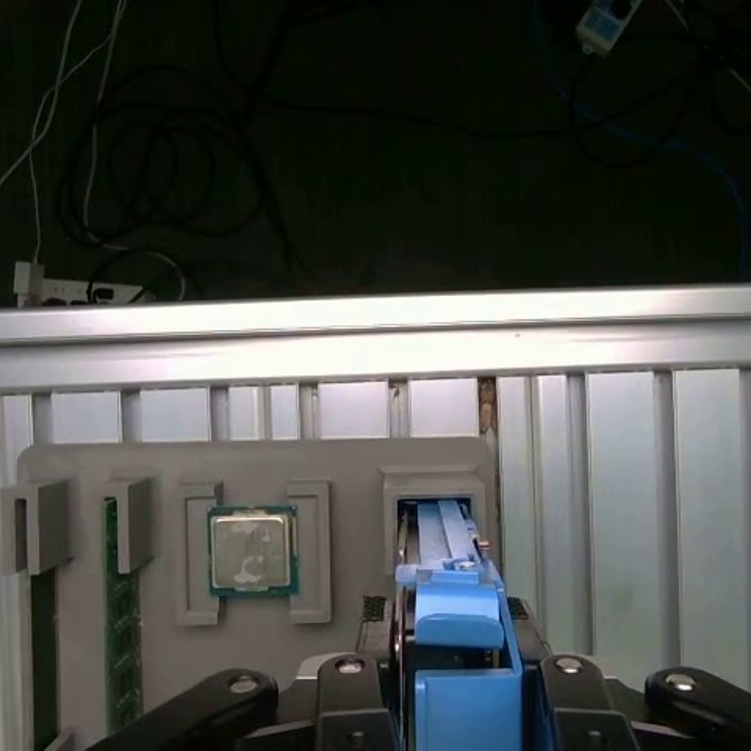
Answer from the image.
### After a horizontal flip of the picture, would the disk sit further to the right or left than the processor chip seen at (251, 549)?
left

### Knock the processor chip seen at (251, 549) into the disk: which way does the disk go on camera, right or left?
right

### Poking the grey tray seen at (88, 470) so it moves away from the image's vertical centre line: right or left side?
right

